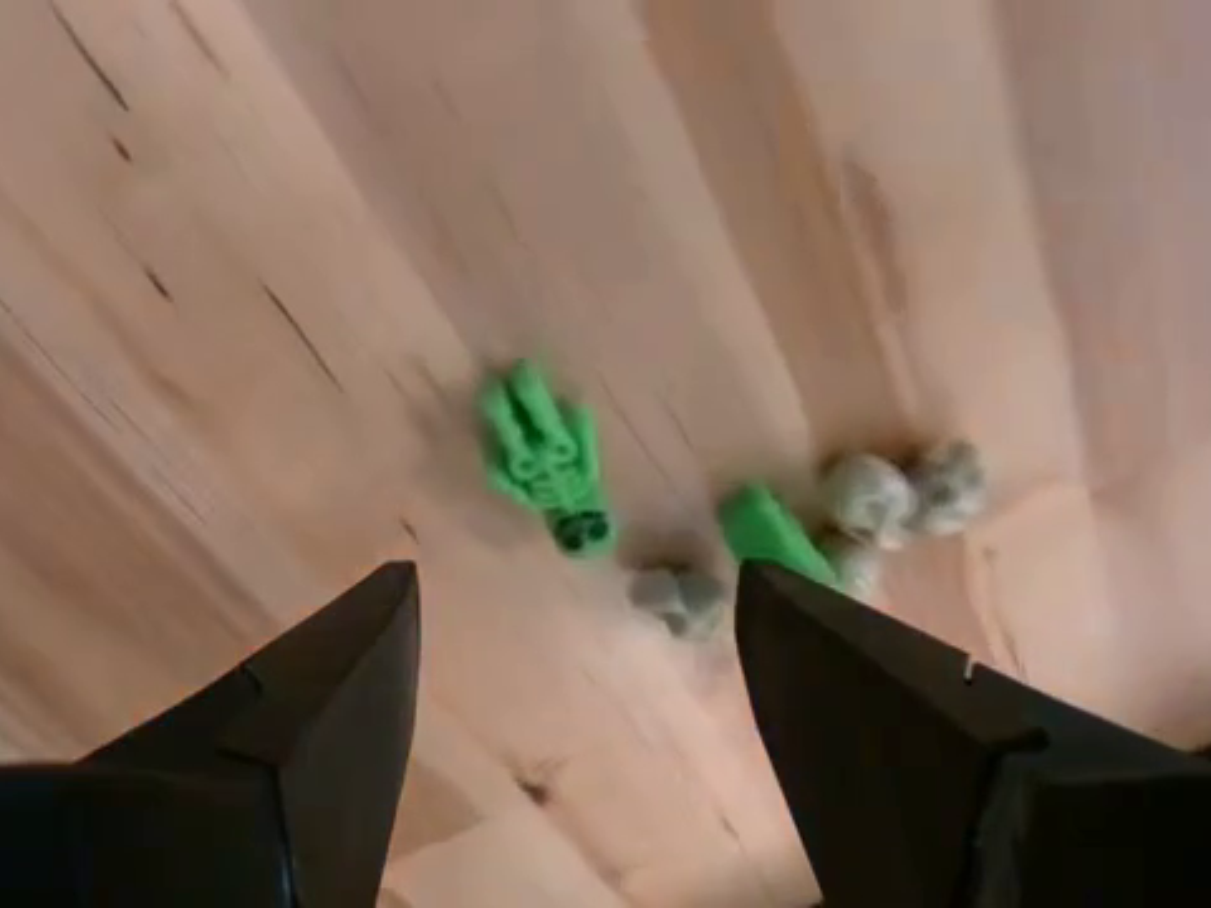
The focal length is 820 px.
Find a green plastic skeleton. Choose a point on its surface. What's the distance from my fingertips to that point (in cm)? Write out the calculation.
Where the fingertips would meet: pixel (592, 593), depth ≈ 10.9 cm
Green plastic skeleton: pixel (538, 430), depth ≈ 13.3 cm
Forward = object depth - fingertip depth = 13.3 - 10.9 = 2.4 cm
Right of the fingertips ≈ -0.6 cm
Down from the fingertips ≈ -2.2 cm
Total distance = sqrt(forward^2 + right^2 + down^2) = sqrt(2.4^2 + (-0.6)^2 + (-2.2)^2) = 3.3 cm
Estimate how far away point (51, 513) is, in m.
0.14
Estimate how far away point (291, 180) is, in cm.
11.3
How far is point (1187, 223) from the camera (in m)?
0.13
